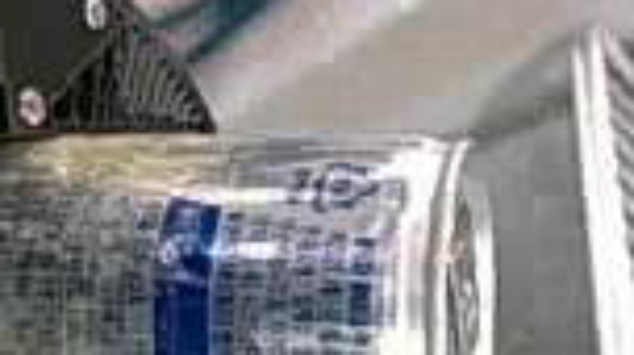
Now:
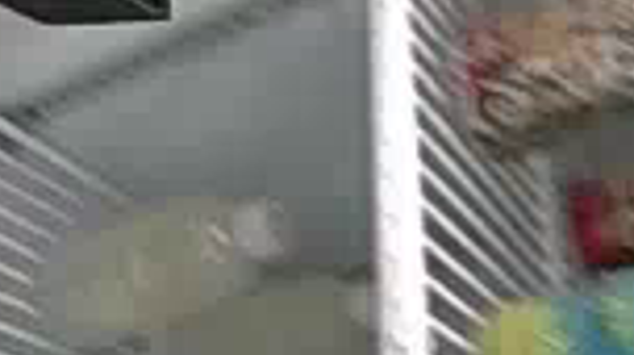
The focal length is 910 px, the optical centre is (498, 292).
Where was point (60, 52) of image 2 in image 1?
hidden
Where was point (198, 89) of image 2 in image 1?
hidden
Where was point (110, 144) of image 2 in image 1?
hidden
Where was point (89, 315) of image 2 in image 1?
out of view
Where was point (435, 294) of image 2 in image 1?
out of view
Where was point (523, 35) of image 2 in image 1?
out of view
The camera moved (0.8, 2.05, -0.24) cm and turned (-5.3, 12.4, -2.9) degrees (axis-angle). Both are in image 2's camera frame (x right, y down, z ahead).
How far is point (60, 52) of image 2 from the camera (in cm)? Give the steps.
In image 1: hidden, so can't triangulate
Estimated depth ≈ 48.8 cm
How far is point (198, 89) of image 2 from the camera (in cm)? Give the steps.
In image 1: hidden, so can't triangulate
Estimated depth ≈ 52.3 cm
